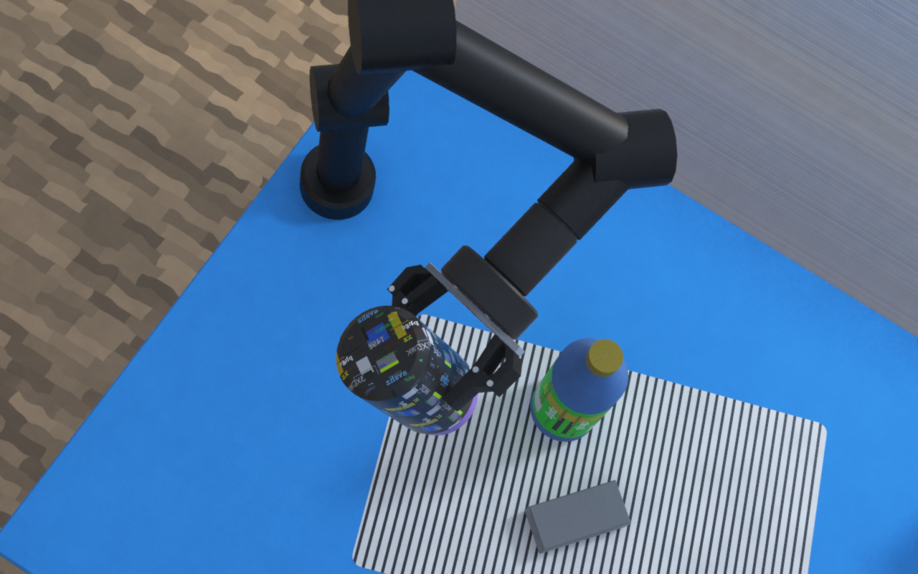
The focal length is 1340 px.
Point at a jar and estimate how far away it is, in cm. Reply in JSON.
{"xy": [402, 369], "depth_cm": 91.1}
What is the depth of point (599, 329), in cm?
133.3
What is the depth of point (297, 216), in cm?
133.0
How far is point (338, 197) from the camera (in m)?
1.305
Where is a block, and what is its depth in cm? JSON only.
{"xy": [577, 516], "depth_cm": 124.2}
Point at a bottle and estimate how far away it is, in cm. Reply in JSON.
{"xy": [579, 389], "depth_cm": 116.7}
